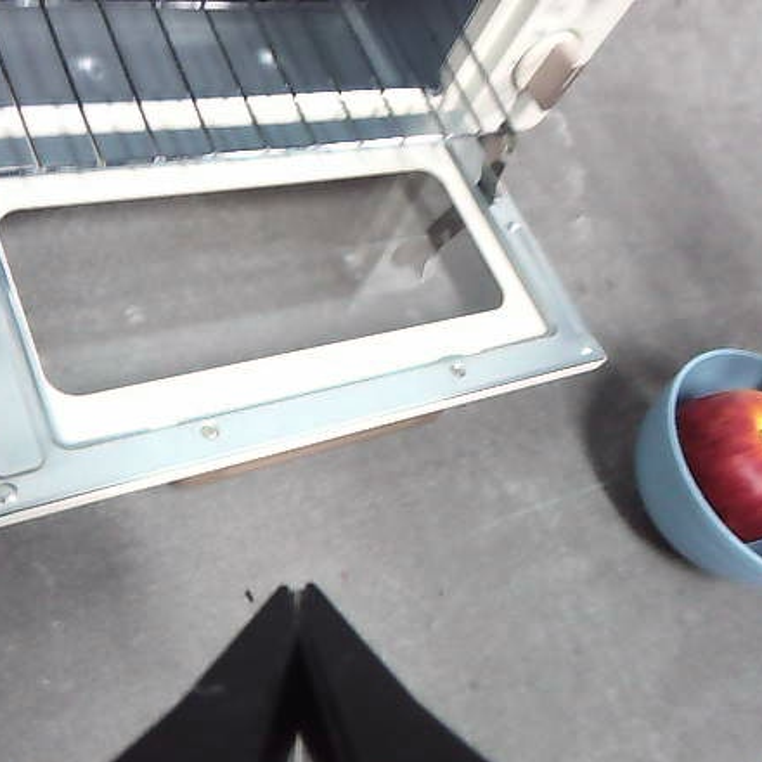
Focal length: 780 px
To turn away from the apple, should the wrist camera pan right or left?
(A) right
(B) left
Answer: (B)
Were the apple moved across to the gripper's other side, would it appear right of the gripper in the image?
(A) yes
(B) no
Answer: (B)
